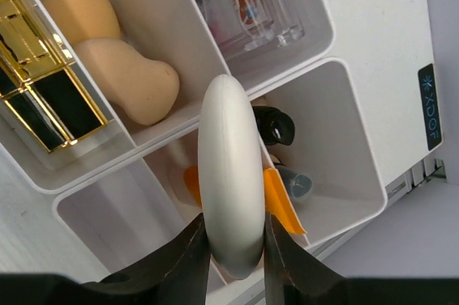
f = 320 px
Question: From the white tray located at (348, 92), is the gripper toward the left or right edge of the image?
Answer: left

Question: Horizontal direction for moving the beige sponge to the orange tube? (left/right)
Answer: right

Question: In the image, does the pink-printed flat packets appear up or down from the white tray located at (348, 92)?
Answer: up

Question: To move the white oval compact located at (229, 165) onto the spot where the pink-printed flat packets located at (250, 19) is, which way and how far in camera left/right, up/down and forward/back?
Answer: right 0.7 centimetres, then up 7.4 centimetres, then forward 5.4 centimetres

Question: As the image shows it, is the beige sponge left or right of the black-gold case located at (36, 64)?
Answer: right

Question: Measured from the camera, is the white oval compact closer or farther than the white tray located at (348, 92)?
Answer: closer

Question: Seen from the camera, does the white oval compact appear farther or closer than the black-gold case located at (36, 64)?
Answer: closer

